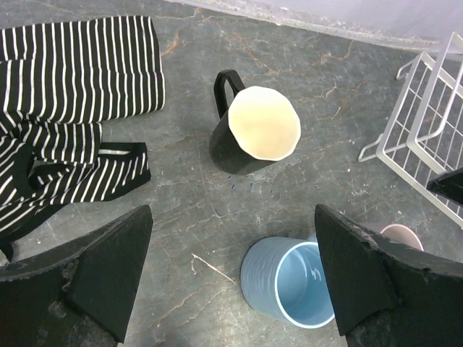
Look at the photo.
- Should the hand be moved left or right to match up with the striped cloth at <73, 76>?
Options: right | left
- left
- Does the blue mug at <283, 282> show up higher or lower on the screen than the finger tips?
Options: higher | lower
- lower
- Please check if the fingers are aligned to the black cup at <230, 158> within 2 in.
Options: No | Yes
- No
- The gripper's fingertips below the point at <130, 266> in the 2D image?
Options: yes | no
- no
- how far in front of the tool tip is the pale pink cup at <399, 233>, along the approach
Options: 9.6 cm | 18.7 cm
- 9.6 cm
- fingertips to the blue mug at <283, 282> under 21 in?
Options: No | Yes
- Yes
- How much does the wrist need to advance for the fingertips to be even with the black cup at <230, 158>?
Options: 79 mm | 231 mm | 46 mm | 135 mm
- 135 mm
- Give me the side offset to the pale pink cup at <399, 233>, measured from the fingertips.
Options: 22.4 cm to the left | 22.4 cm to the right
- 22.4 cm to the right
